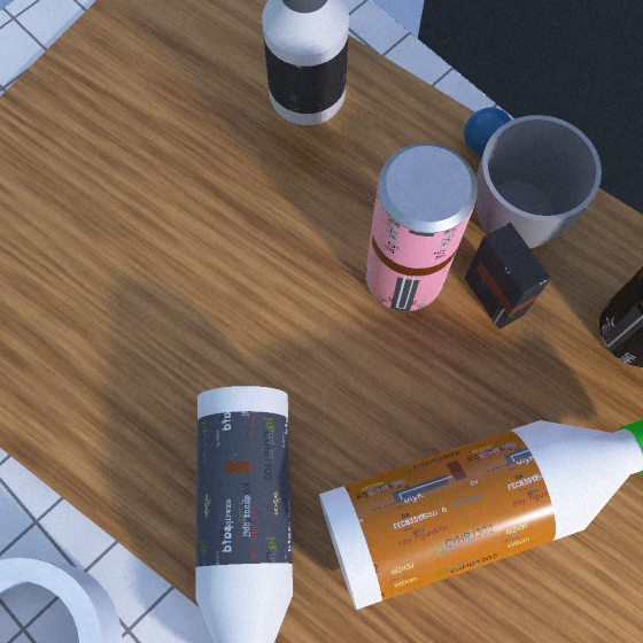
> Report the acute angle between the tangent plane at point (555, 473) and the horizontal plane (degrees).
0 deg.
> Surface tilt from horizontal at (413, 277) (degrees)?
90 deg.
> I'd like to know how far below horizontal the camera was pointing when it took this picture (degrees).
72 deg.
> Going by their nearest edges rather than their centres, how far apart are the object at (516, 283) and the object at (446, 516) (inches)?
3 inches.
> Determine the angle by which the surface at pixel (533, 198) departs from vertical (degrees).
90 deg.
